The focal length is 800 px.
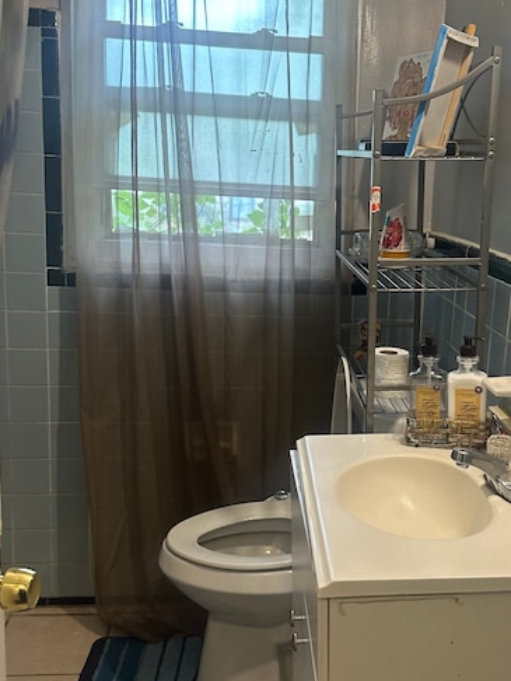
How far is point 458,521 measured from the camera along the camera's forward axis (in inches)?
58.2

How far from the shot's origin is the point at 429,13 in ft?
7.66

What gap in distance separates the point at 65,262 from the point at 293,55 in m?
0.91

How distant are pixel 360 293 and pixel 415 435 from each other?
91 cm

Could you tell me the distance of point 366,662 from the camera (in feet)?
3.79

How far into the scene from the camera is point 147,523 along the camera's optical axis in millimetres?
2502

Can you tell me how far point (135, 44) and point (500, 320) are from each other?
125 centimetres

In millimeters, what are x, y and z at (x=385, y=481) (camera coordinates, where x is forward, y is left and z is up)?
(1571, -259, -279)

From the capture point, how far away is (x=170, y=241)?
2.32 metres

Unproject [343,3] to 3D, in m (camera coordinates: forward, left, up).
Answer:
(2.25, -0.25, 0.95)

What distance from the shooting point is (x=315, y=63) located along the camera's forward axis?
227 cm

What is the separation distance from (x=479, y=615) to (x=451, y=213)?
1248 millimetres

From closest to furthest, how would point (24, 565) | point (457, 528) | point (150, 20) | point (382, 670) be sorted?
point (382, 670), point (457, 528), point (150, 20), point (24, 565)

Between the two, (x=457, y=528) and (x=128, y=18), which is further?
(x=128, y=18)

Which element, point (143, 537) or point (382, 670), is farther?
point (143, 537)

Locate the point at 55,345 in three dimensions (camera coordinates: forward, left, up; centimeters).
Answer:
(252, 61, -2)

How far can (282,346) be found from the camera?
241cm

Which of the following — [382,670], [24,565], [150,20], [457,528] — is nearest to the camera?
[382,670]

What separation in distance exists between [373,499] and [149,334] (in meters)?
1.05

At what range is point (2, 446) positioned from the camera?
101 inches

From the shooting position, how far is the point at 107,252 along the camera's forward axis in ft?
7.72

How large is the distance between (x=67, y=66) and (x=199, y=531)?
4.33ft
